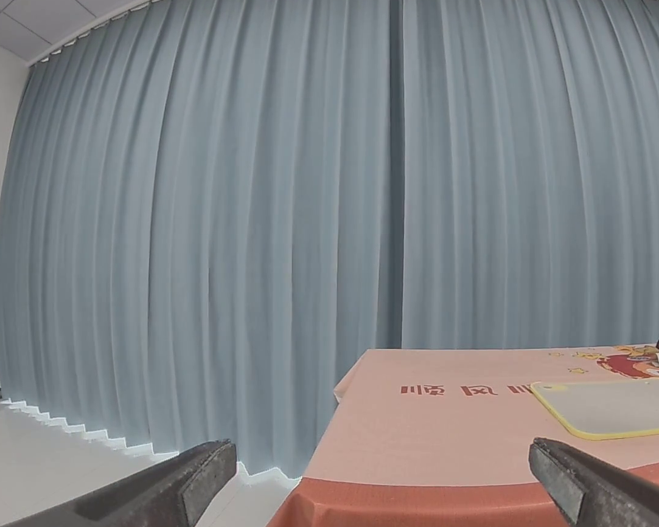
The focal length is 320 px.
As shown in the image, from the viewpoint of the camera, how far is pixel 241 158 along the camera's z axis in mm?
1418

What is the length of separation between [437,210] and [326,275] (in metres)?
0.523

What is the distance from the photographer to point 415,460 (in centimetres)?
23.0

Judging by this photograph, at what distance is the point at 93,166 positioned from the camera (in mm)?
1644

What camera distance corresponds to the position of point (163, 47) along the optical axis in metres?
1.620

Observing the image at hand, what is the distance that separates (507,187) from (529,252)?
0.283 metres

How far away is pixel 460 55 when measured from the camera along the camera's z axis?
4.105 ft

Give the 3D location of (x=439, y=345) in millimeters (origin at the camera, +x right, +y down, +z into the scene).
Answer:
(435, 325, 1168)

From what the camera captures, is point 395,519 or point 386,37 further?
point 386,37

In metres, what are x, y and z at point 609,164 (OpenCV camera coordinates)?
(1.238, -0.484, 1.062)

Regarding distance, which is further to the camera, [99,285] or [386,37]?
[99,285]

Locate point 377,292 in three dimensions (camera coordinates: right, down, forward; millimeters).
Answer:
(184, 111, 1190)

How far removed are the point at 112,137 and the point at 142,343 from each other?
3.916ft

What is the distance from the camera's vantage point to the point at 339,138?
4.256 ft

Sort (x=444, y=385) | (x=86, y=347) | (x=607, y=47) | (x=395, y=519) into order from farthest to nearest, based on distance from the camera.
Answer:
(x=86, y=347) → (x=607, y=47) → (x=444, y=385) → (x=395, y=519)

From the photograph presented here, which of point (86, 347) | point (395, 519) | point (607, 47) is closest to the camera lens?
point (395, 519)

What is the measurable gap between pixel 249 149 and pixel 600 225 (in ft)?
5.233

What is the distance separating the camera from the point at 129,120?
1.595m

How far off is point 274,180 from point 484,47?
1158 millimetres

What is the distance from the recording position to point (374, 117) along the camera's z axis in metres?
1.279

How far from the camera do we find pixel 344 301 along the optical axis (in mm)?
1246

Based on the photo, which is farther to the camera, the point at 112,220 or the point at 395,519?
the point at 112,220

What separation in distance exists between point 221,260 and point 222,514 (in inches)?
42.69
